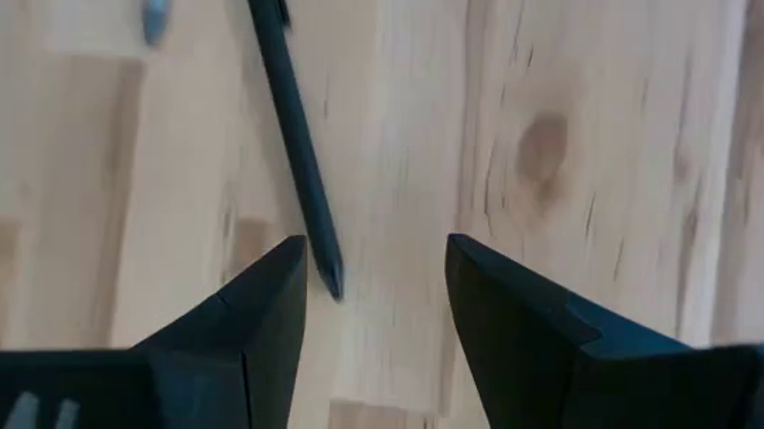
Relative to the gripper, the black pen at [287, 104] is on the left.
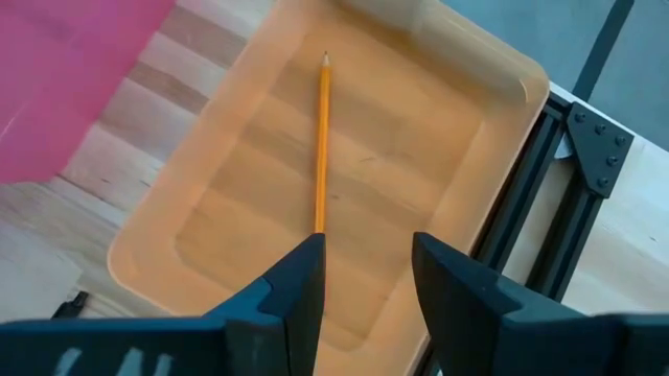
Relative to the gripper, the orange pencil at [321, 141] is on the left.
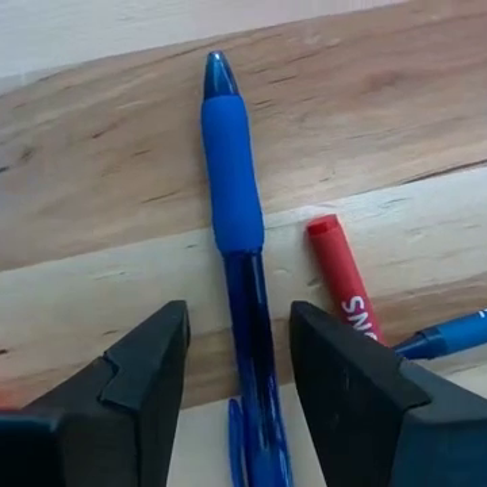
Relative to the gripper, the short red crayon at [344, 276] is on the right.
